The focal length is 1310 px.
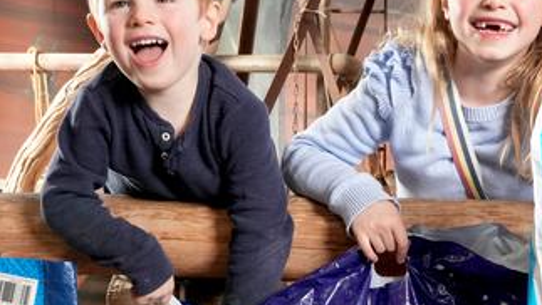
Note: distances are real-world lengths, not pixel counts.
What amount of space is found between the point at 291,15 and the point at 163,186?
10.5 feet

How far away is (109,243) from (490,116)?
54 centimetres

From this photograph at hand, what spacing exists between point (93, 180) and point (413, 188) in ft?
1.51

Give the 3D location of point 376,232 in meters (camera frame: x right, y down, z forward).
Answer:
(0.12, 0.09, 1.54)

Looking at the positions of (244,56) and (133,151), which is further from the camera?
(244,56)

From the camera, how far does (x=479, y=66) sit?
5.76 ft

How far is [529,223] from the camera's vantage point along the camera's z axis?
1.59 meters

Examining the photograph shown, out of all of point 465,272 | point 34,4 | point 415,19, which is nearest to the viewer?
point 465,272

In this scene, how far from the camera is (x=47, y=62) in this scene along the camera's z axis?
335 centimetres

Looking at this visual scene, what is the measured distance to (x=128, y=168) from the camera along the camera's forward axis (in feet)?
5.49

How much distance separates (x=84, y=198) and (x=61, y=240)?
0.28ft

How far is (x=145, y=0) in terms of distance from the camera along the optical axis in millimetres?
1576

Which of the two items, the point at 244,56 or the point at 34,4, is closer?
the point at 244,56

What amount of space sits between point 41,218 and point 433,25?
593mm

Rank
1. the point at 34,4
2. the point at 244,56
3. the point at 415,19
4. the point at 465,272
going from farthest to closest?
the point at 34,4 > the point at 244,56 > the point at 415,19 > the point at 465,272

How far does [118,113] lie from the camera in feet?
5.39

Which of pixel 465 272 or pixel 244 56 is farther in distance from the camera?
pixel 244 56

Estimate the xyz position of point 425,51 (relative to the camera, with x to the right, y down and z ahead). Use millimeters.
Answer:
(211, -139, 1798)

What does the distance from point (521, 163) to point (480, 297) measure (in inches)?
9.4

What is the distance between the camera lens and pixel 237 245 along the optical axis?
1.59 meters

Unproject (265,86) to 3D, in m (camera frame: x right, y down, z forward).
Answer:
(-0.02, -0.24, 4.85)

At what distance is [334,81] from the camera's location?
9.91 feet

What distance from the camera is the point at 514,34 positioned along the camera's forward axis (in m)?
1.67
